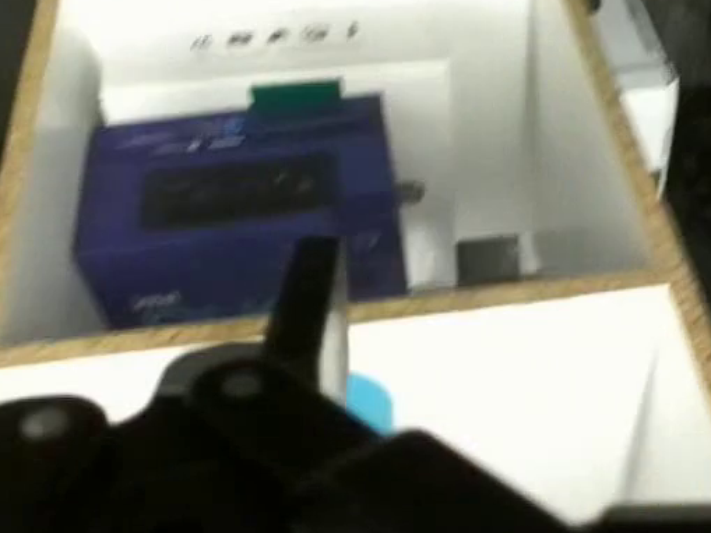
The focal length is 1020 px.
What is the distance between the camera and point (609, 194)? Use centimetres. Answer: About 53.8 cm from the camera.
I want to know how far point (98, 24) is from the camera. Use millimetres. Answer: It's roughly 714 mm from the lens.
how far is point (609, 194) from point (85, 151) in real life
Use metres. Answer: My estimate is 0.328 m.
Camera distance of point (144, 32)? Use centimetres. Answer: The camera is 71.8 cm from point (144, 32).
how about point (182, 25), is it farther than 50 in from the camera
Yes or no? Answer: no
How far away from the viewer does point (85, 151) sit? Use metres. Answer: Depth: 0.660 m.
